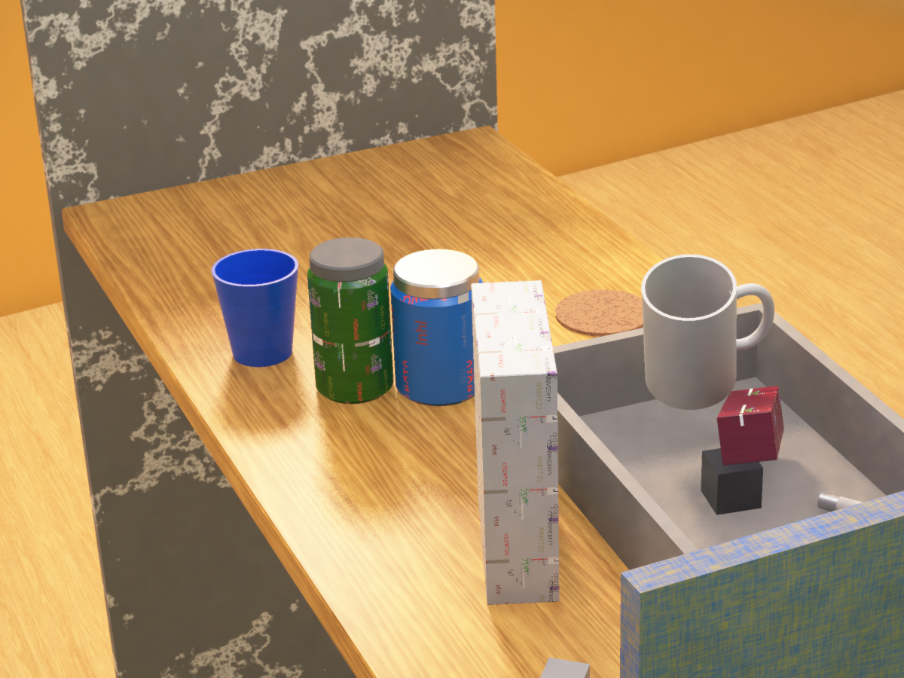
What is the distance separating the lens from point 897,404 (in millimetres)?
3481

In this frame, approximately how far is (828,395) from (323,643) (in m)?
1.17

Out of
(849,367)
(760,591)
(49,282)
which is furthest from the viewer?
(49,282)

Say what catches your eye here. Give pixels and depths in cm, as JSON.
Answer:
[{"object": "mug", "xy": [699, 344], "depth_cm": 164.7}, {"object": "jar", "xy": [350, 320], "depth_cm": 179.3}]

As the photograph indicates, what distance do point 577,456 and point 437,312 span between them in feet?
0.72

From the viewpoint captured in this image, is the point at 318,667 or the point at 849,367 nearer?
the point at 318,667

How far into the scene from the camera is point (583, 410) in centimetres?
179.9

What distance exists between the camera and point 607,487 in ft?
5.22

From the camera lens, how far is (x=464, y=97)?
243.7cm

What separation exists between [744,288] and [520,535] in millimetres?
318

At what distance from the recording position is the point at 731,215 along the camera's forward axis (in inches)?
166.58

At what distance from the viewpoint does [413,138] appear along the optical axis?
2.43 m

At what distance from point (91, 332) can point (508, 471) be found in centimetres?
100.5

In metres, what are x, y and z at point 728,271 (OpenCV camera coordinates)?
(0.237, -0.058, 1.663)

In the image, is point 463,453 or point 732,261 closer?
point 463,453

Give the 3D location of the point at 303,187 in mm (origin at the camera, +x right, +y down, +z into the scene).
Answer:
(-178, -181, 2310)

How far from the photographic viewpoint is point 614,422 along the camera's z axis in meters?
1.79

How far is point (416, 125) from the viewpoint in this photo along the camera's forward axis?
242.5cm
